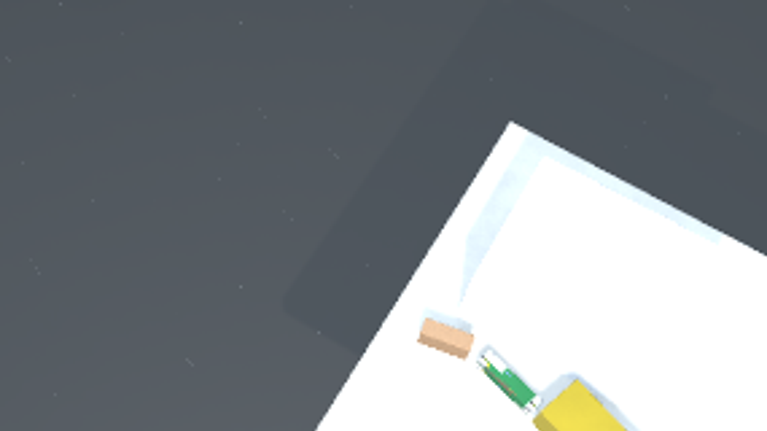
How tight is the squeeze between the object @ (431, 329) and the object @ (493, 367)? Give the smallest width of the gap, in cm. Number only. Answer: 1.4
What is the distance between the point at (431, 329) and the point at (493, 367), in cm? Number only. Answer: 8.7
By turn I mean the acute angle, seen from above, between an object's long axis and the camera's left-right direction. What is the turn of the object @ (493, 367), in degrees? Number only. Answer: 45
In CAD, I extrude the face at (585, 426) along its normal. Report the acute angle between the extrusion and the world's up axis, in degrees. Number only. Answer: 0
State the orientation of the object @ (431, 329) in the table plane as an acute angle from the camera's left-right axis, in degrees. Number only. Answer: 20
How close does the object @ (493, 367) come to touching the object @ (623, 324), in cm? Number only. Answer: 2.8
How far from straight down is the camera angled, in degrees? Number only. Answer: 28
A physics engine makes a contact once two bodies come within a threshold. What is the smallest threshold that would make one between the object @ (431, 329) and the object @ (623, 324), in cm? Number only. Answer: 2.5
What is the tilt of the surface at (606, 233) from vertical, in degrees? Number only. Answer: 90
